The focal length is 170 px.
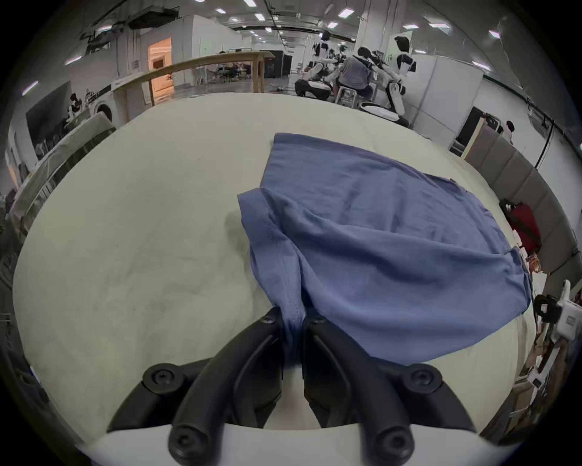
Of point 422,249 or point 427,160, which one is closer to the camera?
point 422,249

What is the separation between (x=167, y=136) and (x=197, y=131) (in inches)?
3.25

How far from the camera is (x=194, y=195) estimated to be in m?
0.180

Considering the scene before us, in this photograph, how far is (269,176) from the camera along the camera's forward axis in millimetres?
207

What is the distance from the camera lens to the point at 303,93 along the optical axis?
2582 millimetres

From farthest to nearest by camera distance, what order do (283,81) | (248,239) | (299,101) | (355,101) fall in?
(283,81)
(355,101)
(299,101)
(248,239)

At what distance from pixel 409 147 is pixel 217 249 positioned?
0.605 meters

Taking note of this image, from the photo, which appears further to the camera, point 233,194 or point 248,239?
point 233,194

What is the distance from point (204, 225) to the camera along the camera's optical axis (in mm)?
157

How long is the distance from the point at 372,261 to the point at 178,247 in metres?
0.184

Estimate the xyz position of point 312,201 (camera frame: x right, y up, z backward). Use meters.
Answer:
(0.023, 0.035, -0.186)

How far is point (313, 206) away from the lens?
18.2 cm

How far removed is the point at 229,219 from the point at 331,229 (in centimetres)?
9.9

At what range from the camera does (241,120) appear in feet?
1.156

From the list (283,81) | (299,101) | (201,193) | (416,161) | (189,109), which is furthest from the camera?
(283,81)

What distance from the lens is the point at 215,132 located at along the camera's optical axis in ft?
0.981

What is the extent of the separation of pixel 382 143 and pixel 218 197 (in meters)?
0.432

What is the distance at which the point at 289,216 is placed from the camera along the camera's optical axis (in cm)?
15.5

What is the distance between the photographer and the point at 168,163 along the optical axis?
0.221m

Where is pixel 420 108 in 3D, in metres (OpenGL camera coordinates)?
(2.255, 2.183, -1.913)

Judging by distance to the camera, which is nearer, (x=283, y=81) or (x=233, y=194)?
(x=233, y=194)

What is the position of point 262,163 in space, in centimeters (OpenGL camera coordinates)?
(-4.1, 10.0, -23.1)

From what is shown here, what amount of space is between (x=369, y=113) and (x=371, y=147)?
2.144 meters
